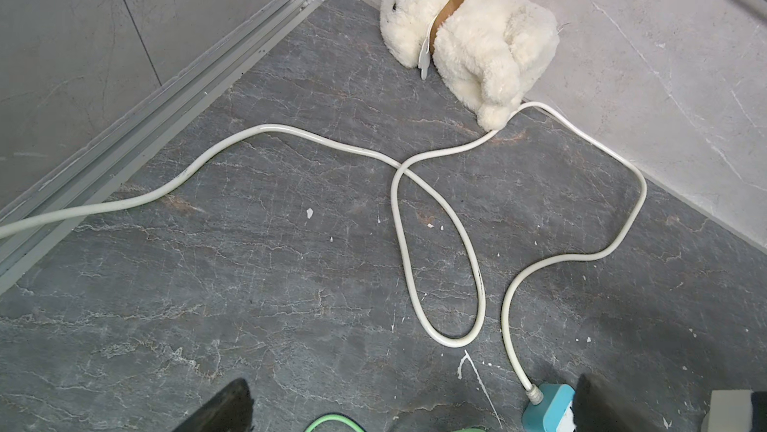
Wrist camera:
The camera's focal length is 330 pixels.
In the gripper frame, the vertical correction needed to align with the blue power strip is 194 mm down.
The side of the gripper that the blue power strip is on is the right.
